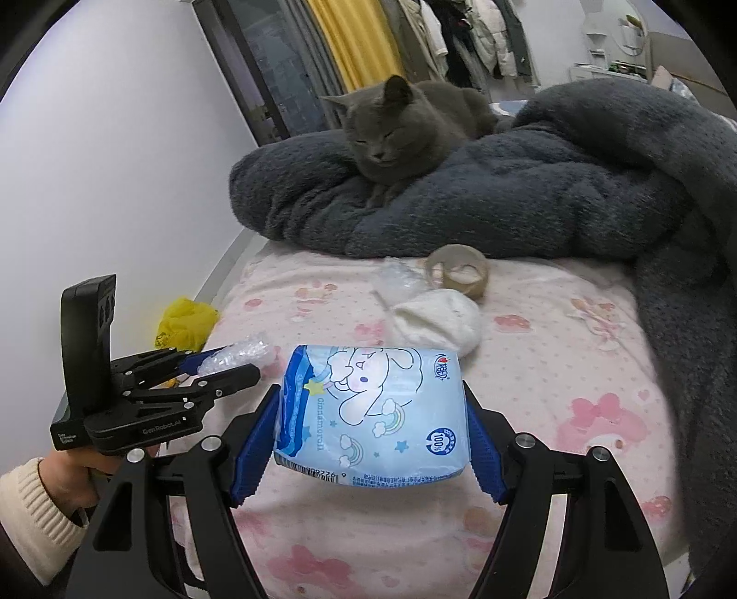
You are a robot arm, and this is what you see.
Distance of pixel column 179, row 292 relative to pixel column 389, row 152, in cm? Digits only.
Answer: 132.2
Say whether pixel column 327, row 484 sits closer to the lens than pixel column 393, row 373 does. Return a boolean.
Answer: False
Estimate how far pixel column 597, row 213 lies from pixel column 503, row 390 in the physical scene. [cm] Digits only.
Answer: 17.5
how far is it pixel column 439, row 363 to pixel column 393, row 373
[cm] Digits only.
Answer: 2.0
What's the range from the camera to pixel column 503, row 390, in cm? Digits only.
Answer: 16.3
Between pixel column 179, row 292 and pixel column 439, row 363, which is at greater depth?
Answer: pixel column 179, row 292
